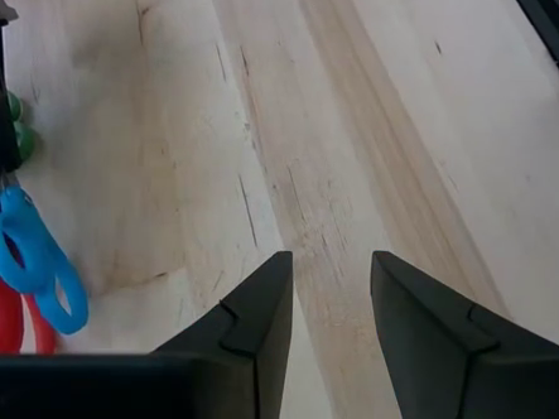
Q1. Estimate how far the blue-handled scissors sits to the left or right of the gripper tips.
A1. Left: 130 mm.

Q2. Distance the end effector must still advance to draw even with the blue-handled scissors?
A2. 60 mm.

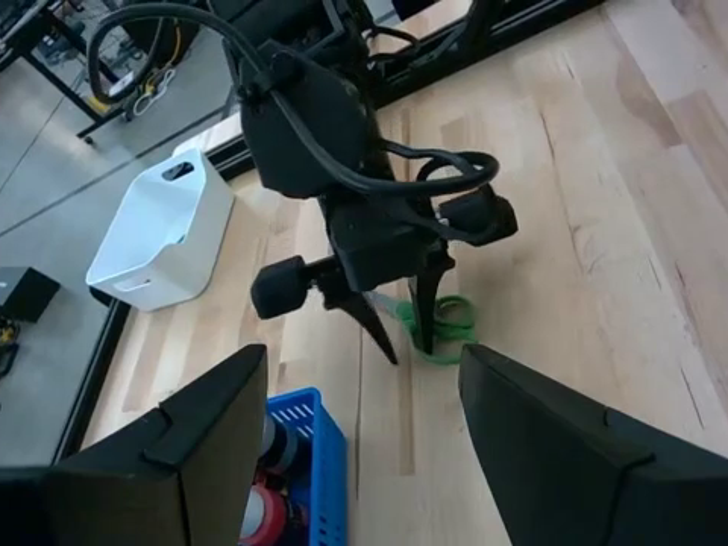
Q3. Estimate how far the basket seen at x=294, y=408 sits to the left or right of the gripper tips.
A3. Left: 30 mm.

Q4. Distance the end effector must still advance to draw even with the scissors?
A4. 238 mm.

